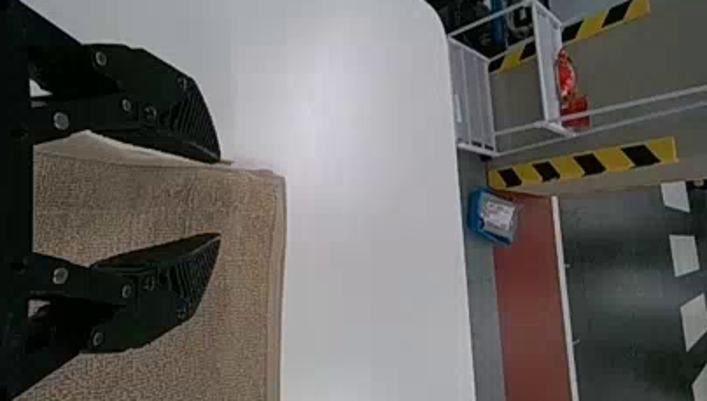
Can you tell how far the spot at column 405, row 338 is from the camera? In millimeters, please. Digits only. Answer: 350
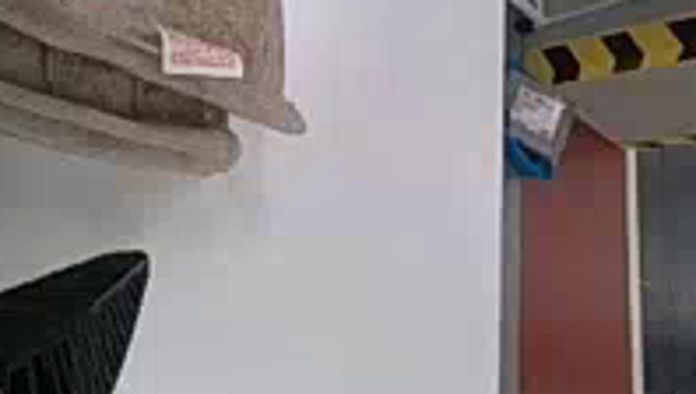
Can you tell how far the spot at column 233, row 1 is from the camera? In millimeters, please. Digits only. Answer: 251
